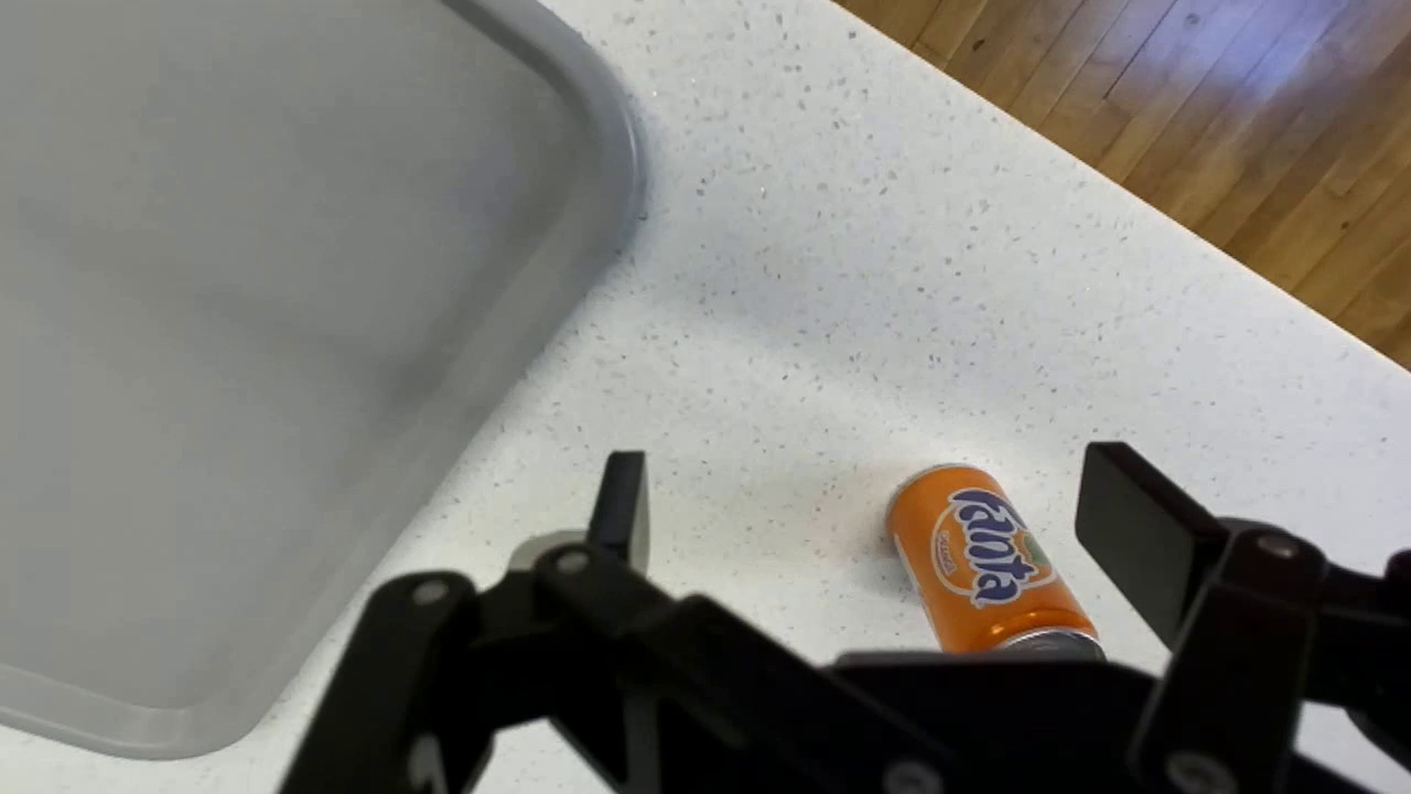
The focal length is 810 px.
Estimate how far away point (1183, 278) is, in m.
0.34
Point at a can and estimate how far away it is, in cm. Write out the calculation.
Location: (980, 558)
Edges: (928, 617), (1038, 544)
Span in the image = sqrt((1038 - 928)**2 + (617 - 544)**2) = 132 px
Real span ~ 5.4 cm
Distance = focal length * real span / span in the image = 810 * 5.4 / 132 = 33.1 cm
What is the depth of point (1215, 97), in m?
1.23
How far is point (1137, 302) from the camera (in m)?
0.34
